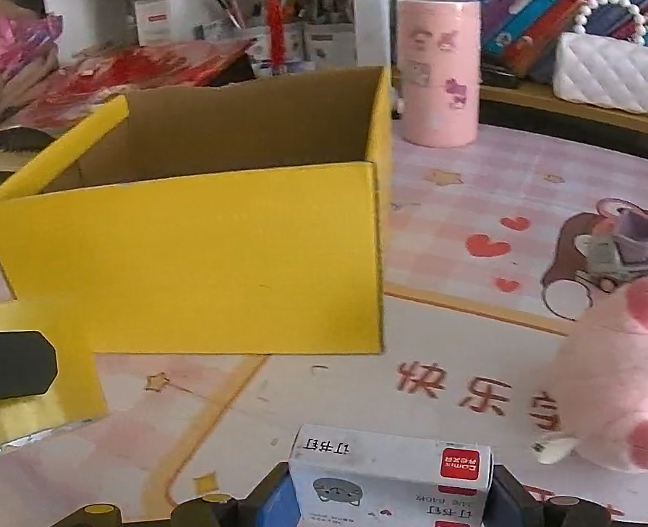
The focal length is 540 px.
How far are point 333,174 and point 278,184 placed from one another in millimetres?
27

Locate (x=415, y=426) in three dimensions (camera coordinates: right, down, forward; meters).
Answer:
(0.046, 0.082, 0.263)

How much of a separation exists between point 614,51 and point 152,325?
564 mm

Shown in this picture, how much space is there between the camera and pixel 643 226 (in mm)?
313

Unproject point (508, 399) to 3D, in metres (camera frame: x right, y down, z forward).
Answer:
(0.098, 0.072, 0.270)

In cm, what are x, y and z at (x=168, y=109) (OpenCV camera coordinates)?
(-13.9, -13.9, 45.6)

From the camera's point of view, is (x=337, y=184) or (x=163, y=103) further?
(x=163, y=103)

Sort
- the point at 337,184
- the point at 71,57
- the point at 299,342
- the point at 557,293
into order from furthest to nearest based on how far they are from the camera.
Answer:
1. the point at 71,57
2. the point at 557,293
3. the point at 299,342
4. the point at 337,184

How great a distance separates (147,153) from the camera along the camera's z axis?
480 mm

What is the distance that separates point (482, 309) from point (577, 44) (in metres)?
0.404

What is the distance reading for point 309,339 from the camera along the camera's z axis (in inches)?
12.17

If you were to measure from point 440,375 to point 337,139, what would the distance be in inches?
9.49

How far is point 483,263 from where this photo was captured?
0.379 meters

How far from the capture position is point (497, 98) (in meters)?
0.630

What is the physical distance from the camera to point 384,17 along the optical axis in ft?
2.114

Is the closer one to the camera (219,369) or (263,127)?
(219,369)

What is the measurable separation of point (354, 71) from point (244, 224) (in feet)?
0.702

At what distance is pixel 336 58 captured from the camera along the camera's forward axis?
2.807 ft

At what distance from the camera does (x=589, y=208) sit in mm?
443

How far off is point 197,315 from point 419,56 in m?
0.369

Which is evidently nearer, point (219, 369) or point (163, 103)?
point (219, 369)

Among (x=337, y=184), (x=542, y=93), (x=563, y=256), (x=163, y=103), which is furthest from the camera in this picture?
(x=542, y=93)

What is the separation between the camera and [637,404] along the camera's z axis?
0.618 ft
